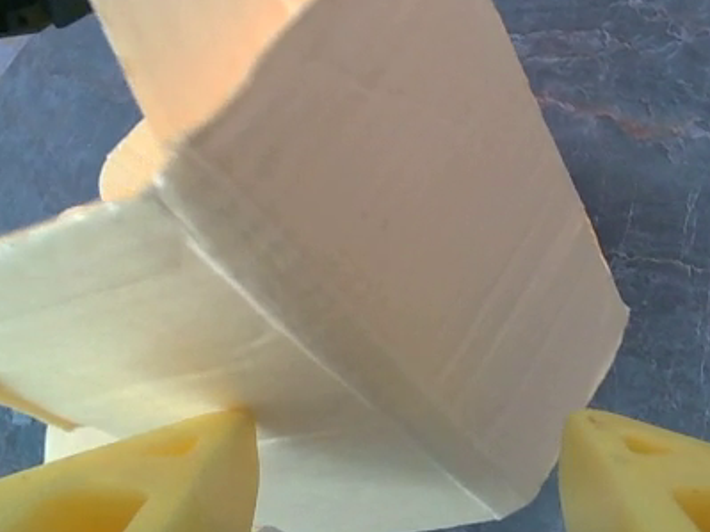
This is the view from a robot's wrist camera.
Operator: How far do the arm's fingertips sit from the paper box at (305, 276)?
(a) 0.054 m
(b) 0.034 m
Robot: (b)
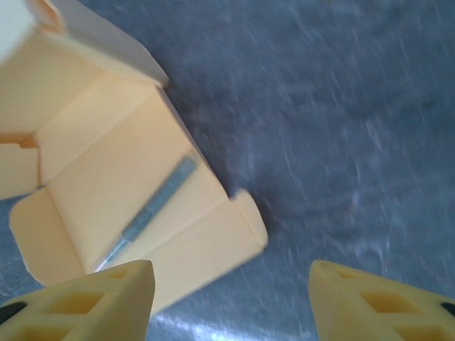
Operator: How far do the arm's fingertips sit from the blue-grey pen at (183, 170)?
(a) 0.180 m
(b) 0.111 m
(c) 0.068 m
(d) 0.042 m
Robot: (b)
